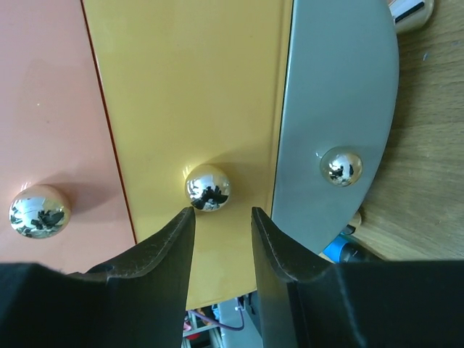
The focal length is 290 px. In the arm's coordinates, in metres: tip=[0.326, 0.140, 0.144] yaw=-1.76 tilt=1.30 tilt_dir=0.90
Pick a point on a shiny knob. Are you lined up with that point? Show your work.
Shiny knob: pixel (40, 209)
Spot straight below the gripper: (302, 199)
Gap right in the picture ≈ 0.003 m
Gap up in the picture ≈ 0.019 m (measured in the arm's xy plane; from this camera angle, the point appears below the landing spot)
Picture right, in the arm's axes = (cos(yaw), sin(yaw)) = (cos(-1.76), sin(-1.76)) = (-0.188, -0.982)
Picture up, in the arm's axes = (-sin(yaw), cos(yaw)) = (0.982, -0.188)
Move = gap right · picture right + gap up · picture up = 0.003 · (-0.188, -0.982) + 0.019 · (0.982, -0.188) = (0.018, -0.007) m
Target = tip + move = (0.326, 0.140) + (0.018, -0.007) = (0.344, 0.133) m
Distance to move = √(0.018² + (-0.007)²) = 0.019 m
Lined up (within 0.02 m)? 0.019 < 0.02, so yes
